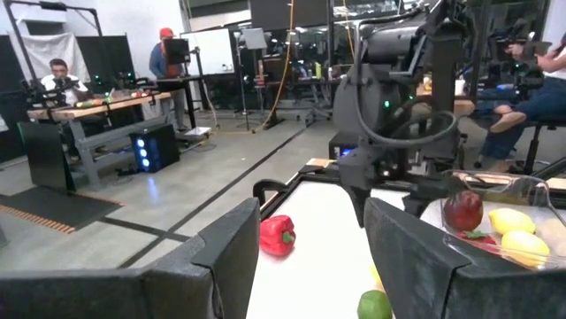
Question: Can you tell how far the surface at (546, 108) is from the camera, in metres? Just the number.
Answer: 1.75

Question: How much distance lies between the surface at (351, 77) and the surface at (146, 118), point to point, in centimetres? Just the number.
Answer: 359

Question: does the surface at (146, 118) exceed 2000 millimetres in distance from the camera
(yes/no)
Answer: yes

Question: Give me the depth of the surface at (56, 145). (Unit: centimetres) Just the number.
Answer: 274

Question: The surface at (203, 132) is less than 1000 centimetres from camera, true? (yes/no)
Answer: yes

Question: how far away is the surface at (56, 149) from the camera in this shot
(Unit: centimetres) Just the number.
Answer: 276

